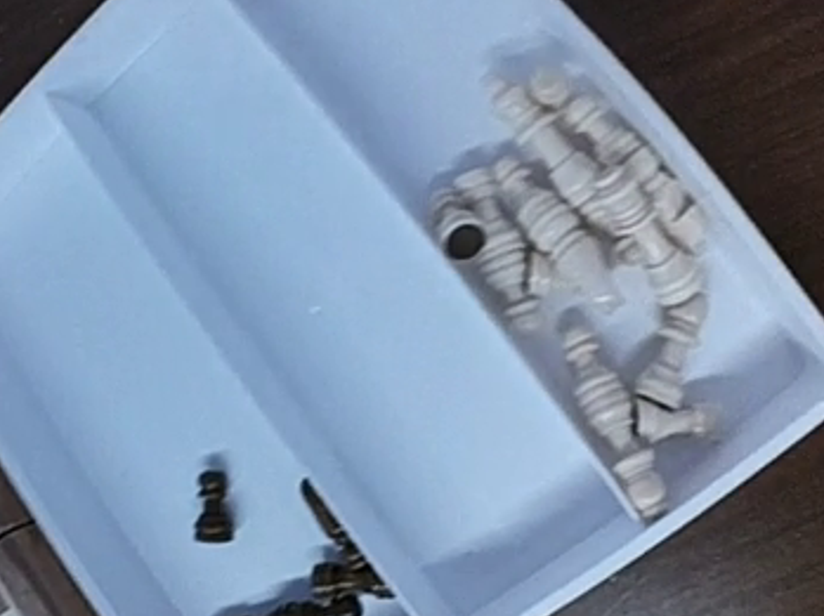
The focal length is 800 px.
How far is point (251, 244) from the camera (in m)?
0.304
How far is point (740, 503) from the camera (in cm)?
25.8
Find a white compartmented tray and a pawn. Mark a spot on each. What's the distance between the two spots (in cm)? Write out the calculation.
White compartmented tray: at (178, 265), depth ≈ 30.5 cm
Pawn: at (216, 522), depth ≈ 30.3 cm
Gap in the image plane ≈ 10.1 cm
Depth gap = 30.5 − 30.3 = 0.2 cm
Total distance = √(gap in the image plane² + depth gap²) = √(10.1² + 0.2²) = 10.1 cm
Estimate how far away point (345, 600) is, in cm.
28.7
